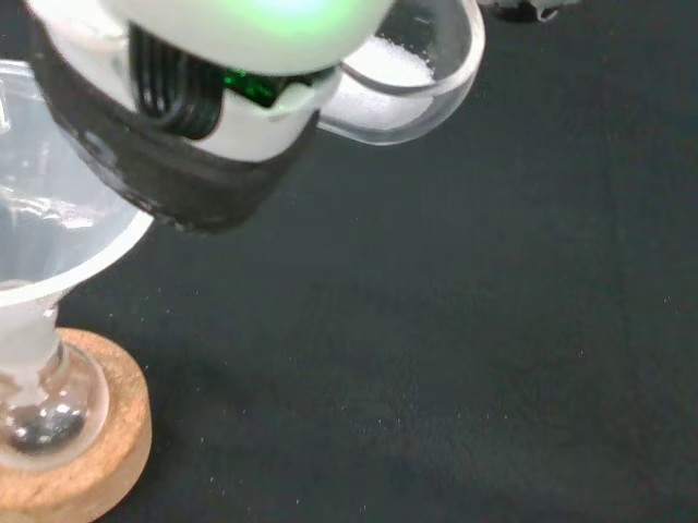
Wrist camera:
Could you estimate how far the spot at pixel (161, 337) is from the camera?

32.2 centimetres

From the camera, how far is the spot at pixel (279, 308)?

34.7 centimetres

Give me the range from the camera to the spot at pixel (364, 377).

32.8 centimetres

What depth would a depth sensor at the camera report for the spot at pixel (256, 404)?

30.7 centimetres

closer one? the spot at pixel (588, 118) / the spot at pixel (1, 467)

The spot at pixel (1, 467)

Taking depth into account, what's the distance between the spot at pixel (256, 404) and the spot at pixel (626, 417)?

18.6 centimetres

Please give distance of the spot at pixel (279, 308) from the spot at pixel (161, 337).

6.0 centimetres

What distance is there between the spot at pixel (1, 467) and the spot at pixel (364, 377)?

15.9 centimetres

